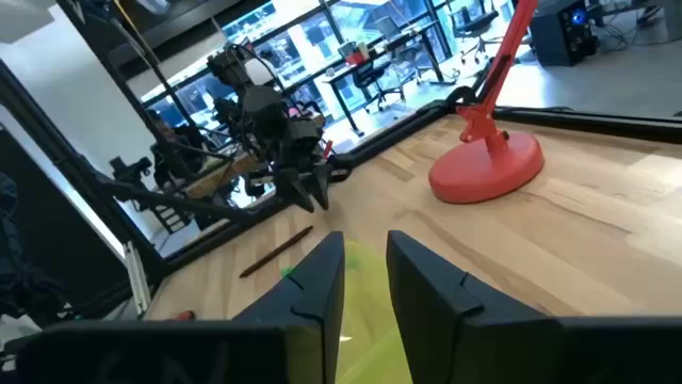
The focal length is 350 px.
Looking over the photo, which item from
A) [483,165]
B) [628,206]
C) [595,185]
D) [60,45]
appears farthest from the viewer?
[60,45]

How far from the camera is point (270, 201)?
77.4cm

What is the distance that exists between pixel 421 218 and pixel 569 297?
21.7cm

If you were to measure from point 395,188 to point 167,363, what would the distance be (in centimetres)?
55.7

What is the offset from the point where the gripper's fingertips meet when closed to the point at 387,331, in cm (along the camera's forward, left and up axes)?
(20.9, -3.3, -10.8)

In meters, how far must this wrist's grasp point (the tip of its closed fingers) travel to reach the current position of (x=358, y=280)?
0.308

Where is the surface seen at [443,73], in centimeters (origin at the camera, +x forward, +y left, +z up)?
(433.2, -129.9, 149.3)

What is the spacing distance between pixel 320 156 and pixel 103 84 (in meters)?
3.733

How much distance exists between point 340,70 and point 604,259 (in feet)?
13.530

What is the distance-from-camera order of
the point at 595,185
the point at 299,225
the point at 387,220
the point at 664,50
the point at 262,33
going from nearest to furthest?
the point at 595,185
the point at 387,220
the point at 299,225
the point at 664,50
the point at 262,33

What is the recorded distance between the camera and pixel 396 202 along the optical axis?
53.8 centimetres

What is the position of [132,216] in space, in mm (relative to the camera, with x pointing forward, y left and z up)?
(732, 439, -49)

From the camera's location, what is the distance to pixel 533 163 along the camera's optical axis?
421mm

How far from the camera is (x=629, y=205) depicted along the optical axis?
1.025 ft

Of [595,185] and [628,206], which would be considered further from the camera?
[595,185]

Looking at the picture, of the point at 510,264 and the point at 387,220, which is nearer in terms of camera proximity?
the point at 510,264

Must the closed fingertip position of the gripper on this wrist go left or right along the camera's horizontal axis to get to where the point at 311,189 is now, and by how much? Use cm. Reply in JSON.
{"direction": "left", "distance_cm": 5.8}

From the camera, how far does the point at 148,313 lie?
2.041ft

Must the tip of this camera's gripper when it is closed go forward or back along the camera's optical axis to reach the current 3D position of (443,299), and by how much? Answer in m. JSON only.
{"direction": "back", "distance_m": 0.043}

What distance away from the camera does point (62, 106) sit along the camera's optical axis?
3355 mm

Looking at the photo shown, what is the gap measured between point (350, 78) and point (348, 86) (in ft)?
0.324

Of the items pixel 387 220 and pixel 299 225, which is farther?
pixel 299 225

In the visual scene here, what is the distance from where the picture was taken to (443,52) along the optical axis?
428.4cm

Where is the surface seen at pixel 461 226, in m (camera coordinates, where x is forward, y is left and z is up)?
(0.406, -0.143, -0.040)

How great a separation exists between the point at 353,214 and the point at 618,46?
4.053 metres

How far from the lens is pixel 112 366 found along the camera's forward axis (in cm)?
3.4

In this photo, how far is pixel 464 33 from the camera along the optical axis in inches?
168.42
